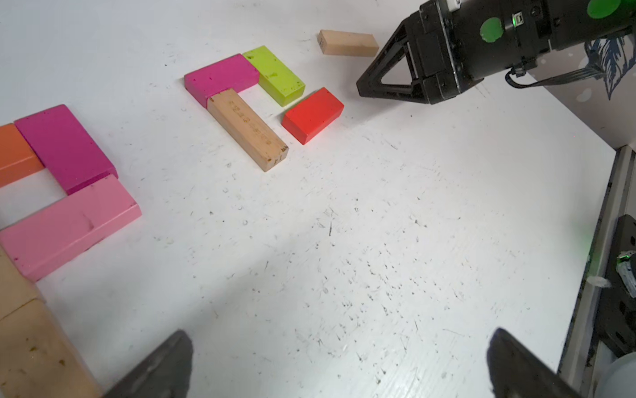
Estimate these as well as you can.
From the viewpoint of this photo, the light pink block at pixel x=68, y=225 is 18.5 cm away.
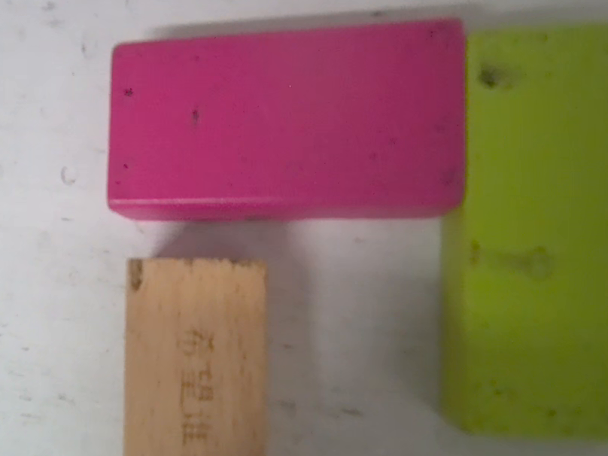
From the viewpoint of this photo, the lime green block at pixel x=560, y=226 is 9.0 cm away.
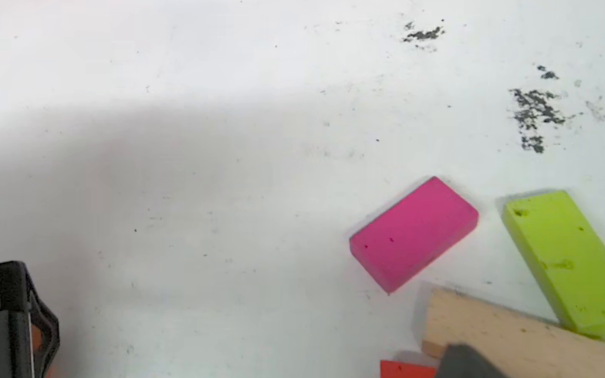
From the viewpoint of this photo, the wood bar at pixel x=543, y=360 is 26.1 cm away.
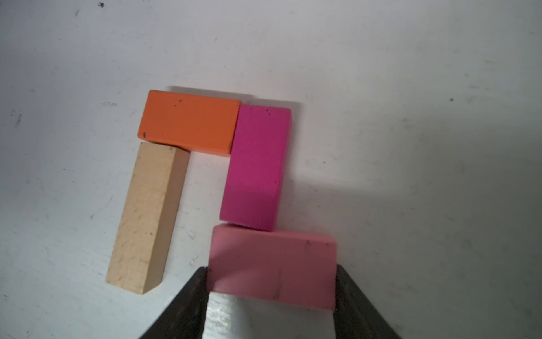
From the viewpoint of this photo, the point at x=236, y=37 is 12.8 cm away.
